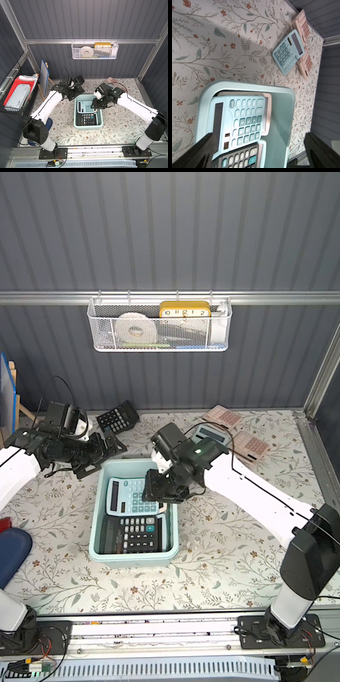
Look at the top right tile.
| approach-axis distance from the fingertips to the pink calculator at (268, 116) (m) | 0.14 |
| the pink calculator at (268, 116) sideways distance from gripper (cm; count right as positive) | 3 |
